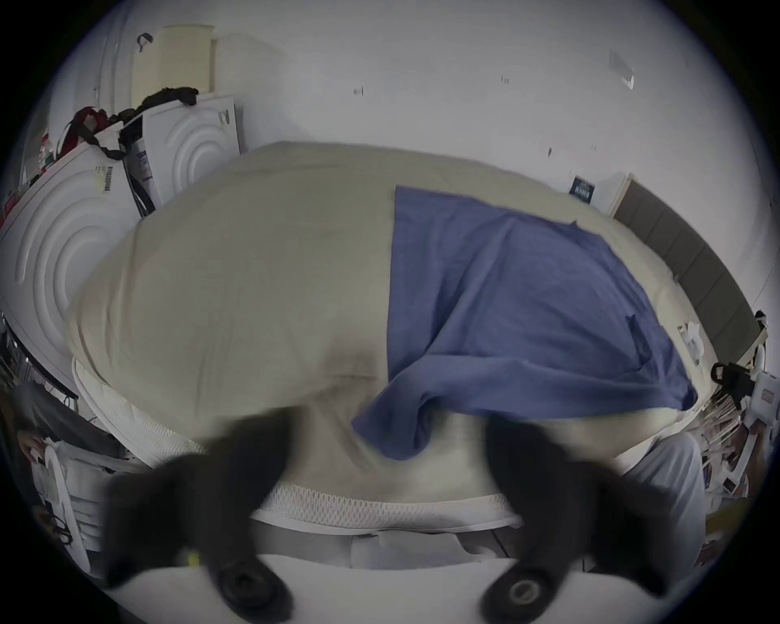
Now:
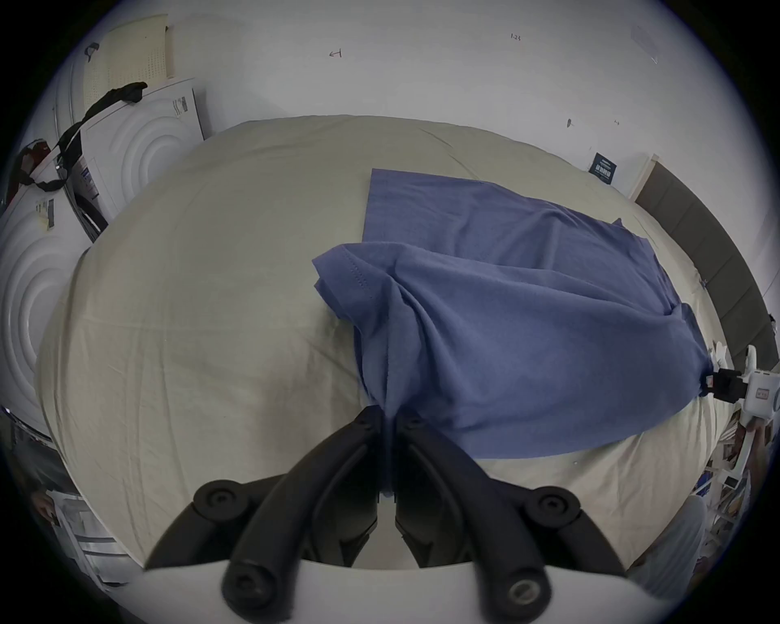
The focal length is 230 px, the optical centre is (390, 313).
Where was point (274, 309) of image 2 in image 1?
[356, 244]
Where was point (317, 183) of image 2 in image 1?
[364, 191]
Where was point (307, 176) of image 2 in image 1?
[355, 186]
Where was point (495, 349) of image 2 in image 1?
[472, 263]
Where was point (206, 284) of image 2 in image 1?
[304, 233]
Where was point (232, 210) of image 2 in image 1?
[307, 199]
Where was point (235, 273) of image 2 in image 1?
[324, 229]
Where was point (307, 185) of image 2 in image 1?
[357, 191]
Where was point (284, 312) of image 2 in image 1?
[362, 245]
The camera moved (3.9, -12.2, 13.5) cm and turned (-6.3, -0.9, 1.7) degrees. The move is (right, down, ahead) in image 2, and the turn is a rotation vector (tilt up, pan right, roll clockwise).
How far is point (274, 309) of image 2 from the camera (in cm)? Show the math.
In image 1: (356, 244)
Lens distortion: too large to triangulate
Estimated depth ~ 15.6 cm
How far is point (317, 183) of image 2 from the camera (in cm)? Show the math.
In image 1: (364, 191)
Lens distortion: too large to triangulate
Estimated depth ~ 25.5 cm
